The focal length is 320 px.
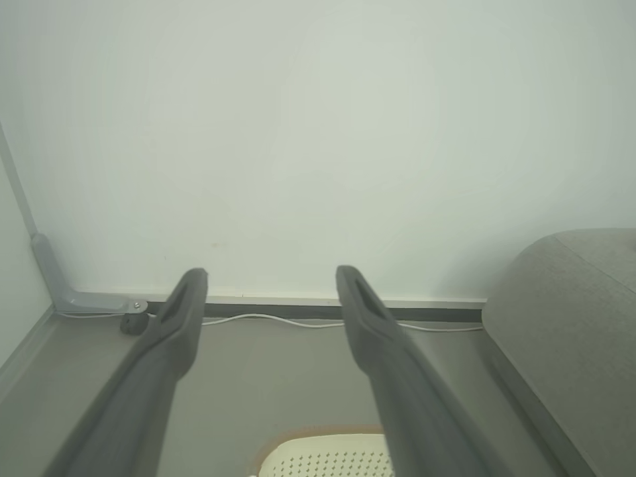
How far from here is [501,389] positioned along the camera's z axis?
0.727m

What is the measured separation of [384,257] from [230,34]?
0.554 meters

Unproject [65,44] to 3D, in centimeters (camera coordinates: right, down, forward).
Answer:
(-41.7, -32.6, 49.0)

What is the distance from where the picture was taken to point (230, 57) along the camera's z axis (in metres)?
0.540

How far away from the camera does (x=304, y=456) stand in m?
0.433

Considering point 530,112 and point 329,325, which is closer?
point 530,112

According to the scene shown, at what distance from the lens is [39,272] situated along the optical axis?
629 millimetres

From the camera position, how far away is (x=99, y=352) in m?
0.668

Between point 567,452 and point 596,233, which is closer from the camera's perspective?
point 567,452

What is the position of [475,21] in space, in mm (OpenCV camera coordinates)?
(258, -357, 561)

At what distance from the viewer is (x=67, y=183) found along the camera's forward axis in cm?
60.3

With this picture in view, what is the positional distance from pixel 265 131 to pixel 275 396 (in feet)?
1.718

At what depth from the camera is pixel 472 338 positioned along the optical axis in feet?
2.830

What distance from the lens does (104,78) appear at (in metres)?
0.524

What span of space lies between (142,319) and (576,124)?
3.321 ft

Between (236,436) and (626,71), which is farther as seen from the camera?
(626,71)

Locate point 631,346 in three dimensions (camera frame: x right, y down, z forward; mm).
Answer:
(409, 141, 441)

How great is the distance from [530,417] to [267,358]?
0.522 meters

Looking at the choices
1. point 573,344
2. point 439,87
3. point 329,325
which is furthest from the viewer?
point 329,325

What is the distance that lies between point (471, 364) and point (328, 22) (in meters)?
0.774

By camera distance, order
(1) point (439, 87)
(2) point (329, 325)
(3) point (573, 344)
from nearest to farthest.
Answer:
(3) point (573, 344), (1) point (439, 87), (2) point (329, 325)

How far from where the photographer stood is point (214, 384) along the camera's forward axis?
639mm

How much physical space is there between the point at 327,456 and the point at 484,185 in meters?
0.605
